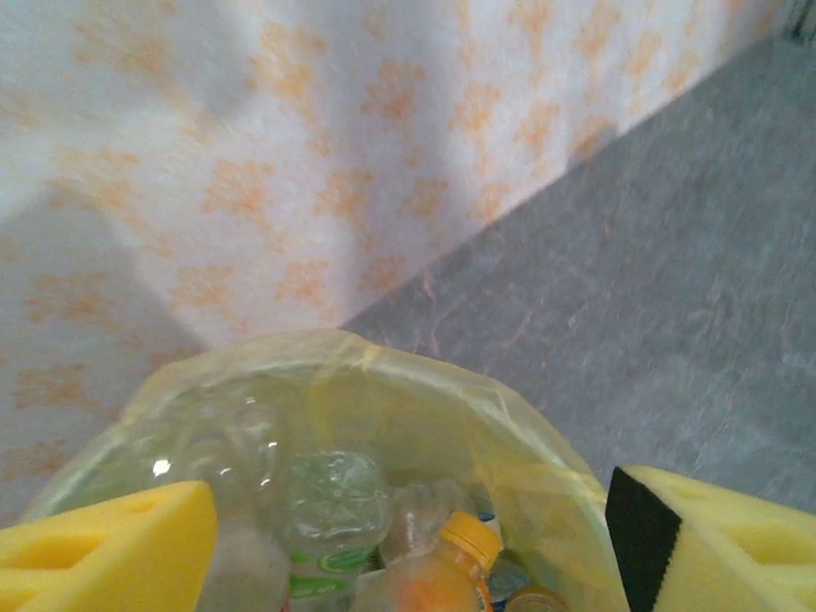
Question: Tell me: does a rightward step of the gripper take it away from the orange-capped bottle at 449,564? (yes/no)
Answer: no

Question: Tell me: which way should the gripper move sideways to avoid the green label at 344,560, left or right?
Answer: right

